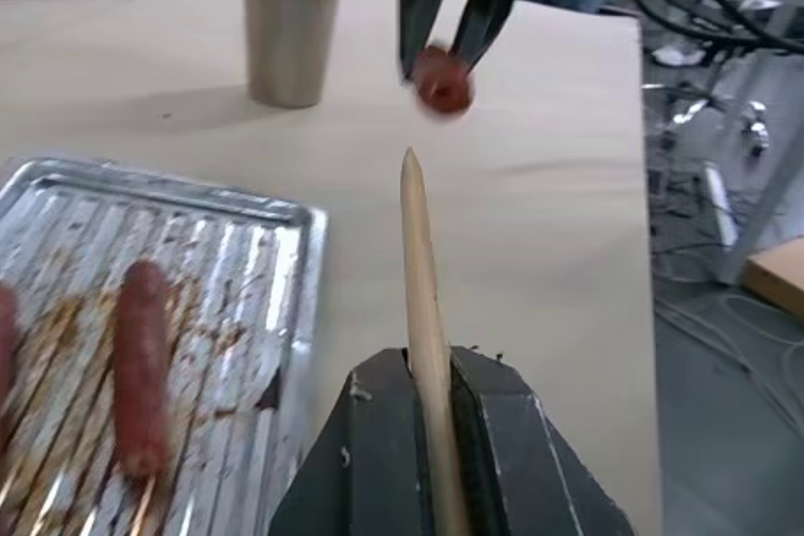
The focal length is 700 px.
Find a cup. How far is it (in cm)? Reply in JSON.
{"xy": [293, 18], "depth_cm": 39.5}
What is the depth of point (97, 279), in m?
0.259
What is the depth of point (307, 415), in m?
0.219
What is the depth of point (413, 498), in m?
0.065
